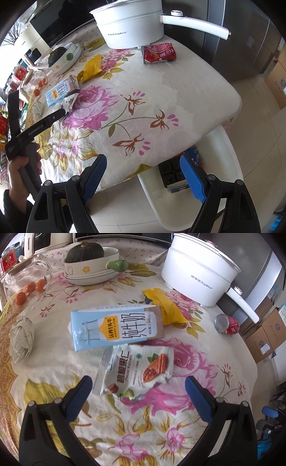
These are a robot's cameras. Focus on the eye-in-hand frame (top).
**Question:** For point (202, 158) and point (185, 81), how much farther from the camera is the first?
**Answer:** approx. 157 millimetres

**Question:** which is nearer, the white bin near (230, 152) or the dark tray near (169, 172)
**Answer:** the white bin

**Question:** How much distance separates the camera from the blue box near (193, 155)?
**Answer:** approx. 383 millimetres

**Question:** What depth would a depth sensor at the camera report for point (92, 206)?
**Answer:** approx. 443 millimetres

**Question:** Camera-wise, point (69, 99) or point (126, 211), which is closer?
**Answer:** point (69, 99)

